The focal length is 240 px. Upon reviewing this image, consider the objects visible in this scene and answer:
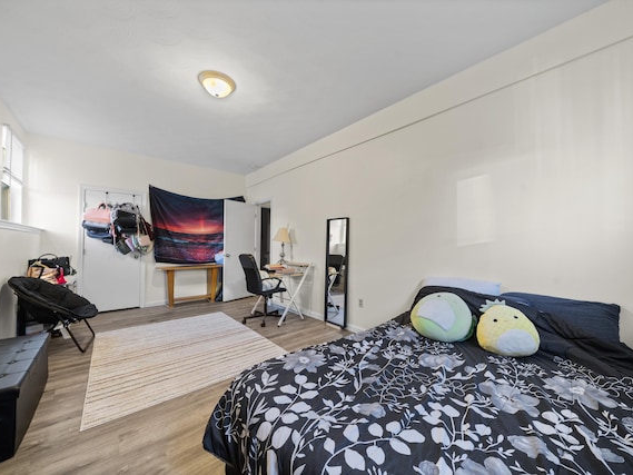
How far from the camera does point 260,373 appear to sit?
1.17 m

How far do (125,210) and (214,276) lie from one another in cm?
178

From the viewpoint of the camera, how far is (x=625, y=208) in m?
1.48

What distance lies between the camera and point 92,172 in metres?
3.97

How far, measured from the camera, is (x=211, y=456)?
1.38 metres

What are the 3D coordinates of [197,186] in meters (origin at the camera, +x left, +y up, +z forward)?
(2.32, 1.01, 4.89)

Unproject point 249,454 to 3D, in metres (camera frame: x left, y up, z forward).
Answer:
(0.24, -0.79, 0.89)

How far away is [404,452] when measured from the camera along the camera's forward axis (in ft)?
2.39

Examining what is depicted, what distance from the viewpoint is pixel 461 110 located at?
2.21m

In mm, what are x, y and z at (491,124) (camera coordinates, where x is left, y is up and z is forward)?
(-1500, 969, 2032)

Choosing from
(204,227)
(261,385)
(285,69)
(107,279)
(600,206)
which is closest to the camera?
(261,385)

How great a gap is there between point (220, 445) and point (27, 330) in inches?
133

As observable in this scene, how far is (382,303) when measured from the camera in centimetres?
280

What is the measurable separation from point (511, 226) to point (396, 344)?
4.50 ft

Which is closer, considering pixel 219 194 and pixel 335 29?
pixel 335 29

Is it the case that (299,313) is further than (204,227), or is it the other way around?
(204,227)

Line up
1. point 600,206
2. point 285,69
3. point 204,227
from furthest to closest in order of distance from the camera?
point 204,227
point 285,69
point 600,206

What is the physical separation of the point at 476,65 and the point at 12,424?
3.99 m

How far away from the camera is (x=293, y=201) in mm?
4187

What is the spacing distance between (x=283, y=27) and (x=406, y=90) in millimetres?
1359

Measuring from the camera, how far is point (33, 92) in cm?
262

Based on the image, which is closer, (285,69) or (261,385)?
(261,385)

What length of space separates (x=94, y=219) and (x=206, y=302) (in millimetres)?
2164
